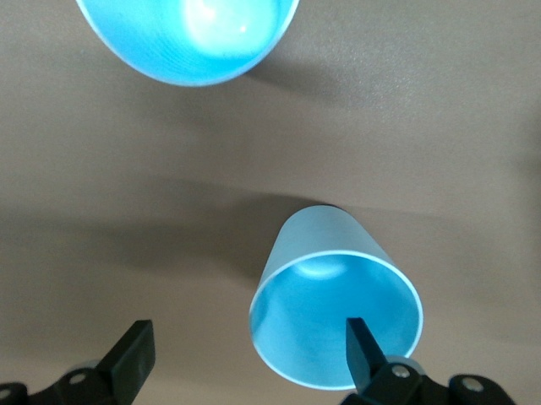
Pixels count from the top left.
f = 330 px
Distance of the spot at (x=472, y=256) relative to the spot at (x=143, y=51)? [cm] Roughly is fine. About 23 cm.
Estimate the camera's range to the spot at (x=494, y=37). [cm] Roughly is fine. Depth: 18 cm.
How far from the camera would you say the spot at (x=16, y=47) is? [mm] I'd estimate 192 mm.
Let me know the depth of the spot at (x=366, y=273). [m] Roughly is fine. The spot at (x=366, y=273) sits about 0.21 m away.
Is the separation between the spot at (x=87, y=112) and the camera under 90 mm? no
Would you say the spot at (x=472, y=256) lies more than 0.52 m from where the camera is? no
